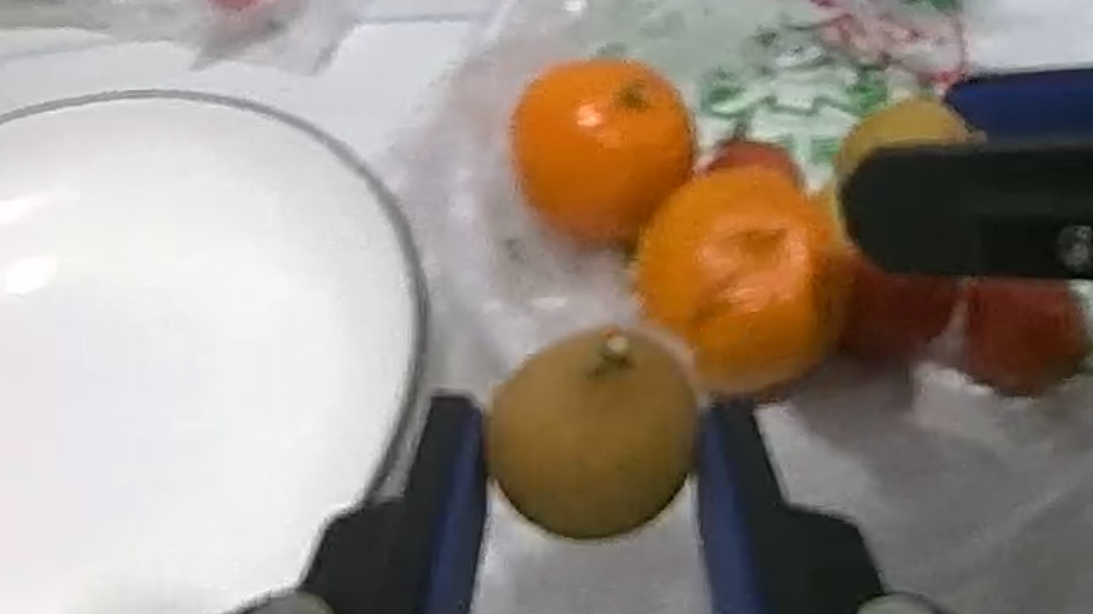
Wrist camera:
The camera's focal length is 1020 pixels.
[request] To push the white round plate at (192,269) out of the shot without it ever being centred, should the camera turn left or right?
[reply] right
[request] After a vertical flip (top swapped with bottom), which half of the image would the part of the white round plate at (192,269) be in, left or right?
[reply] left
